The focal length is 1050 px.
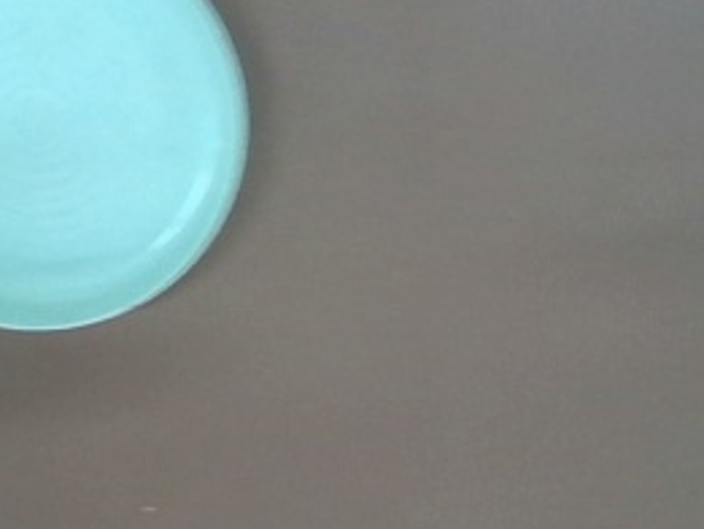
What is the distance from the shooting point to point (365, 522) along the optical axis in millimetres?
525

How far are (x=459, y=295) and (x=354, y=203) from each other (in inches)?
2.64

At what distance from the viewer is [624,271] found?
503 mm

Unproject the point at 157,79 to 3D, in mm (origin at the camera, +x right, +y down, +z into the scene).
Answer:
(-85, -81, 451)

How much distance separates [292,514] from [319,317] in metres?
0.10

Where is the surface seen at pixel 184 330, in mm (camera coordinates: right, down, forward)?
(-79, 31, 486)

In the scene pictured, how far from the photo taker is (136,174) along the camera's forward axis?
0.46 meters

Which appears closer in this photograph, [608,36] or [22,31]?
[22,31]

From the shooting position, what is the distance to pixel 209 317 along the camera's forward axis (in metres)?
0.49

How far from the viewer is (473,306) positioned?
1.638ft

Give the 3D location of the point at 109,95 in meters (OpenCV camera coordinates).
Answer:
(-0.107, -0.074, 0.451)

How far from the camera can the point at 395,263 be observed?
48.9 centimetres

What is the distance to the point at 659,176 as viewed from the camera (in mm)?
492

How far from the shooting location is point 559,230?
19.43 inches

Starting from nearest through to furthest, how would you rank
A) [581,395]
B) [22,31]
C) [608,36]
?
[22,31]
[608,36]
[581,395]

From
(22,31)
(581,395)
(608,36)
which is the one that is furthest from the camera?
(581,395)

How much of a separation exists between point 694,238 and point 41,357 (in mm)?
310

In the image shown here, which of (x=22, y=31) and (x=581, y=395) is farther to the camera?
(x=581, y=395)

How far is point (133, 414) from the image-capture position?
0.49 m

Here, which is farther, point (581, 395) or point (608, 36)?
point (581, 395)

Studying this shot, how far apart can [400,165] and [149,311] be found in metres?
0.13

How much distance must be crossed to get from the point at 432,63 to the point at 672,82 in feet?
0.36

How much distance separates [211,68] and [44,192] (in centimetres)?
9.4
